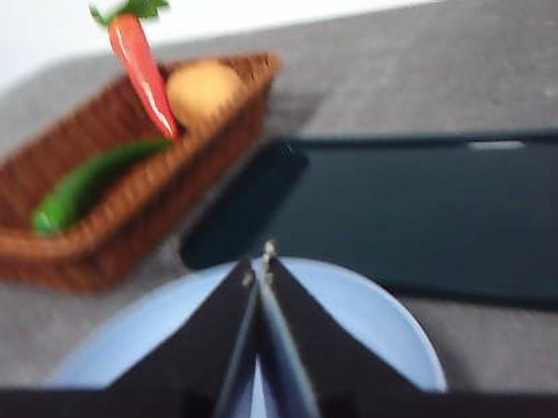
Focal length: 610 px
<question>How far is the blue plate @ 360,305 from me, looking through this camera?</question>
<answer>Somewhere near 305 millimetres.</answer>
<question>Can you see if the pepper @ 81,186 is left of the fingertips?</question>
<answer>yes</answer>
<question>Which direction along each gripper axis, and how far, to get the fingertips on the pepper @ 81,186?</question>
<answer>It's 138 millimetres left, 122 millimetres down and 328 millimetres forward in the gripper's frame.</answer>
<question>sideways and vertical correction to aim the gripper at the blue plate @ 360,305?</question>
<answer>50 millimetres right and 109 millimetres down, roughly.</answer>
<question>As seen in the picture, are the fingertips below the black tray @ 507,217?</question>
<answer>Yes.</answer>
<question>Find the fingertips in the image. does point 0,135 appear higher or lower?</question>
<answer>In the image, point 0,135 appears higher than the fingertips.</answer>
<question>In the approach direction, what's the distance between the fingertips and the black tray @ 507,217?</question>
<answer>205 millimetres along the approach axis.</answer>
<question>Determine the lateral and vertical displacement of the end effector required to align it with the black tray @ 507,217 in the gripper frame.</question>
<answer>You'd move 141 millimetres right and 87 millimetres down.</answer>
